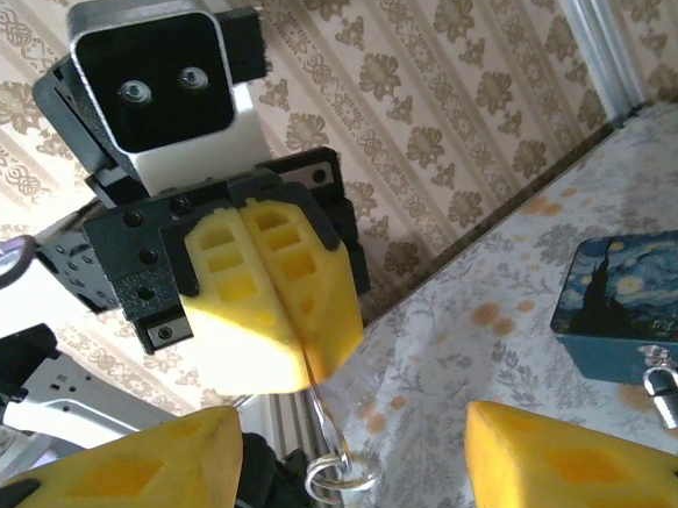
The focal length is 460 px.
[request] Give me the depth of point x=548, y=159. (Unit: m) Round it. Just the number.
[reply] 0.79
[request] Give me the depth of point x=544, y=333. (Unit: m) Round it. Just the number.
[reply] 0.52
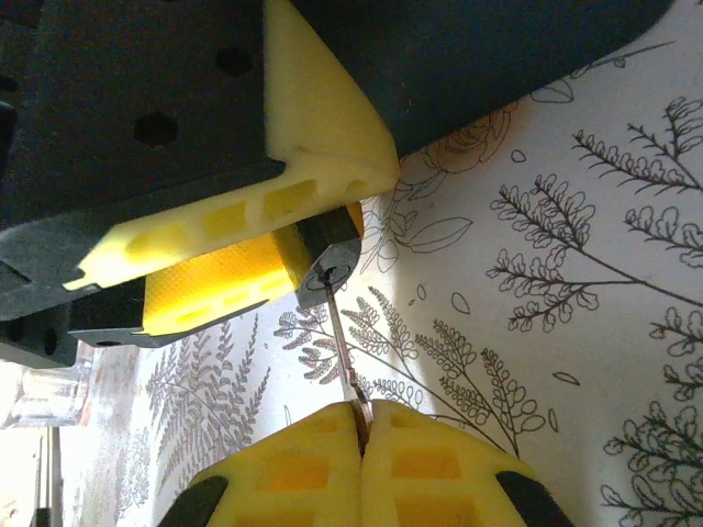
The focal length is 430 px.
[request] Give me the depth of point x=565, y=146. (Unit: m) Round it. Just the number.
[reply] 0.09
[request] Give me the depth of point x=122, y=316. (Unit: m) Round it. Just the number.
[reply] 0.10
